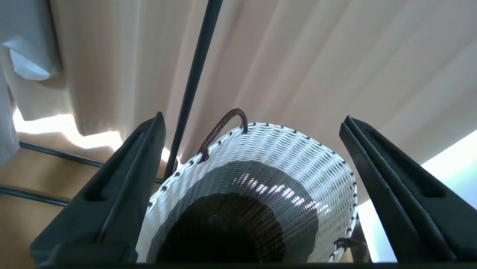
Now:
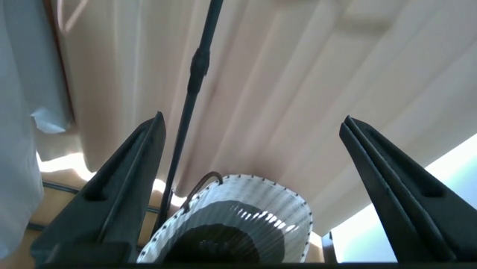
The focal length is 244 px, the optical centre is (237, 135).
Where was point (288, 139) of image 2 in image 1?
[321, 88]
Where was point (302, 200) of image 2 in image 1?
[341, 159]
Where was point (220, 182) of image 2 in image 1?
[244, 129]
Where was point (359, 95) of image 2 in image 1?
[418, 23]
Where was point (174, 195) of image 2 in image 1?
[180, 166]
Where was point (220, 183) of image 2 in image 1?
[244, 131]
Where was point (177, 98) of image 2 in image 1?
[190, 29]
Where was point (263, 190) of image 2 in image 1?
[293, 146]
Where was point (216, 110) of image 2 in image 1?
[237, 46]
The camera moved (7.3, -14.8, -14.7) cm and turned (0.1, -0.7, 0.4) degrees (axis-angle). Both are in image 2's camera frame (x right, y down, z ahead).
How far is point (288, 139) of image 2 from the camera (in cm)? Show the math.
In image 1: (321, 88)
Lens distortion: small
Without the rotation = (321, 88) rotated by (-0.1, 0.7, -0.4) degrees = (324, 88)
Disparity in y = 88 - 139 = -51 px
Pixels from centre = 88 - 135 = -47 px
Depth = (focal length × move down - pixels from centre × move ahead) / disparity = (244 × (-14.8) - (-47) × (-14.7)) / (-51) = (-3611.2 - 690.9) / (-51) = -4302.1 / (-51) = 84.4 cm
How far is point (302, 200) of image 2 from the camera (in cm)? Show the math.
In image 1: (341, 159)
Lens distortion: small
Without the rotation = (341, 159) rotated by (-0.1, 0.7, -0.4) degrees = (345, 159)
Disparity in x = 345 - 302 = 43 px
Pixels from centre = 345 - 237 = 108 px
Depth = (focal length × move right - pixels from centre × move ahead) / disparity = (244 × 7.3 - 108 × (-14.7)) / 43 = (1781.2 - (-1587.6)) / 43 = 3368.8 / 43 = 78.3 cm
